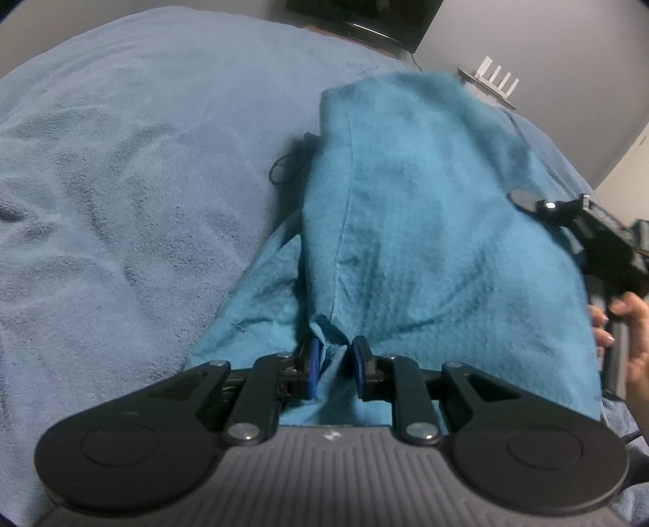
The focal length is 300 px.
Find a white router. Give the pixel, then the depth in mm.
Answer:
(492, 79), 1522 mm

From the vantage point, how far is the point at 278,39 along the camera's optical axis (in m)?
0.551

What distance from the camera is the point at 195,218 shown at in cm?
21.1

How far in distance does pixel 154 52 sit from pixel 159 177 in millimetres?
366

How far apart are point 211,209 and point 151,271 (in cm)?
7.1

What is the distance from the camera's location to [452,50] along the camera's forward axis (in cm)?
143.2

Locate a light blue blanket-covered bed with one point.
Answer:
(121, 182)

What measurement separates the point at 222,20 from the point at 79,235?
2.491 ft

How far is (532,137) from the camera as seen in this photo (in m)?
0.786

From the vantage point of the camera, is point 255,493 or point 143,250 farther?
point 143,250

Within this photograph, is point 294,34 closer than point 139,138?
No

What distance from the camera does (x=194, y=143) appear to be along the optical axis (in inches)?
9.81

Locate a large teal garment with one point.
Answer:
(405, 226)

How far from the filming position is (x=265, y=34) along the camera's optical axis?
0.553 meters

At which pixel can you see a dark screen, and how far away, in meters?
[365,20], 1.249 meters

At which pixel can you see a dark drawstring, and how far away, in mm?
(290, 160), 281 mm

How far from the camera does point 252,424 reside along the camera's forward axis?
0.207ft

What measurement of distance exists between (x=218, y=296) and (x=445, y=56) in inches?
81.28

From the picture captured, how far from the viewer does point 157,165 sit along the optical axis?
0.717ft

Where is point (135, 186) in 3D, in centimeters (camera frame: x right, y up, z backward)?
(-15.8, 6.5, -19.9)

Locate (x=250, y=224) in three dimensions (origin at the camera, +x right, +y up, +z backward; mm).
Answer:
(-62, 33, -227)

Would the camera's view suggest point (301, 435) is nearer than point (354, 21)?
Yes
